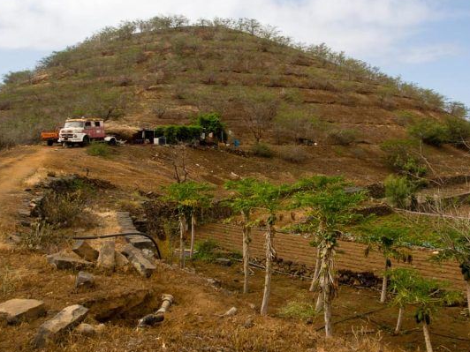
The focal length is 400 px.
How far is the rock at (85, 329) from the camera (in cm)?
482.8
